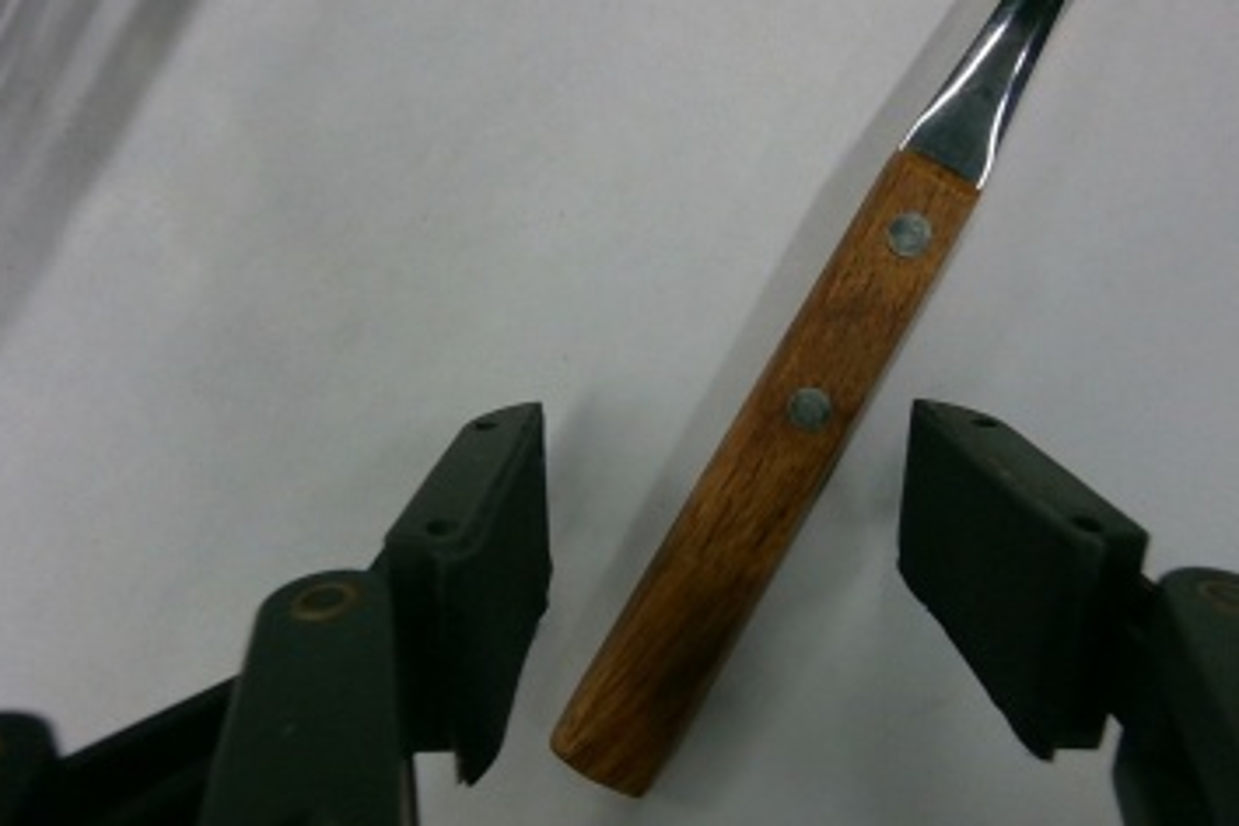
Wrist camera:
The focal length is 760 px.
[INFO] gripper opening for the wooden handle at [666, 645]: 1.5 centimetres
